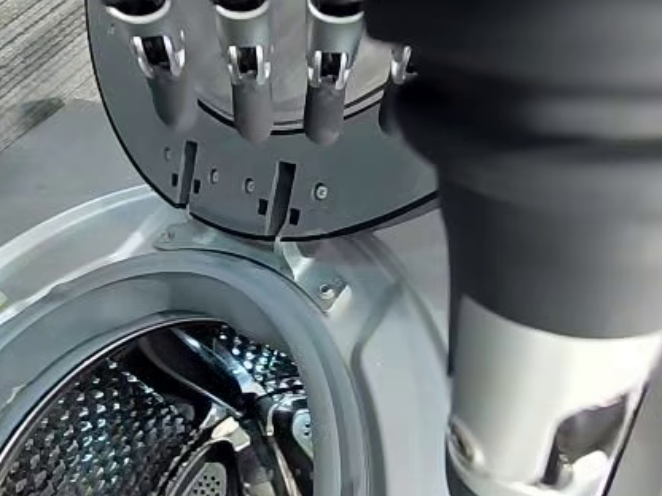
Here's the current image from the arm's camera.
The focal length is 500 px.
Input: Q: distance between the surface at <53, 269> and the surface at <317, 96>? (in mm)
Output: roughly 327mm
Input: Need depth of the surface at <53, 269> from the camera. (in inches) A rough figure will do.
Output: About 16in from the camera.
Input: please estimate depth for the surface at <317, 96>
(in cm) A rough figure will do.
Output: 17cm.
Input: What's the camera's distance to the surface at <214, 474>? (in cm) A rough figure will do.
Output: 70cm, roughly.
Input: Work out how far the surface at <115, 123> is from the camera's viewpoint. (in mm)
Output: Around 377mm.
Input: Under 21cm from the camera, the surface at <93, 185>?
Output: no
